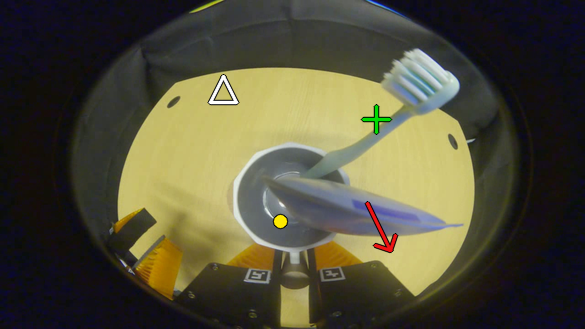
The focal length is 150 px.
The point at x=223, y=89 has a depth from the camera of 28.6 centimeters.
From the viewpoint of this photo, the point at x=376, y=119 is 24.9 centimeters away.
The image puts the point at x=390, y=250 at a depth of 16.7 centimeters.
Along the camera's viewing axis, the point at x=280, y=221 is 12.6 centimeters out.
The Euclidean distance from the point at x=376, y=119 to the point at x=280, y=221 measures 27.6 centimeters.
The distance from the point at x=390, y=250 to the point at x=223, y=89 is 52.2 centimeters.
